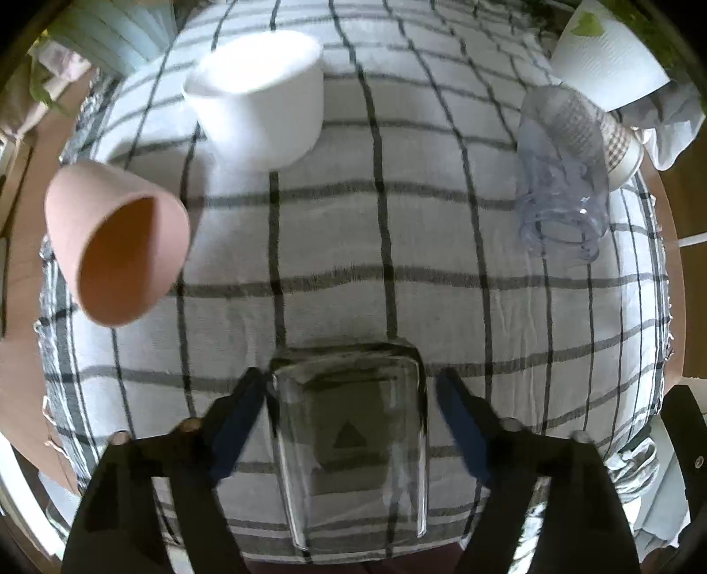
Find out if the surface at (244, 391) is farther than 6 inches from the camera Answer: no
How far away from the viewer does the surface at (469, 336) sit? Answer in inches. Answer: about 5.7 inches
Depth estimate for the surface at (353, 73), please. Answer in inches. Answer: about 5.9 inches
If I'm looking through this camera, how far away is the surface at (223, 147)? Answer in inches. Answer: about 4.4 inches
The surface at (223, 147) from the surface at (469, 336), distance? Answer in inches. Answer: about 6.6 inches
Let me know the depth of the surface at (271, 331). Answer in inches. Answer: about 5.4 inches
